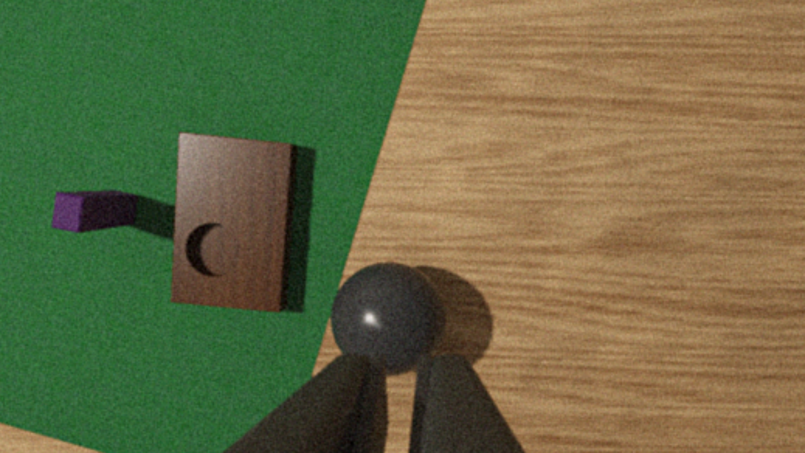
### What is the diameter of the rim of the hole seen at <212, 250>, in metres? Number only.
0.028

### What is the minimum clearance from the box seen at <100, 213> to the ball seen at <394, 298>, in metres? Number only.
0.112

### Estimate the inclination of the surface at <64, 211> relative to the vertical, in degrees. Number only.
90

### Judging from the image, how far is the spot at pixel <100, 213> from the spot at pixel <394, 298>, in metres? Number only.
0.142

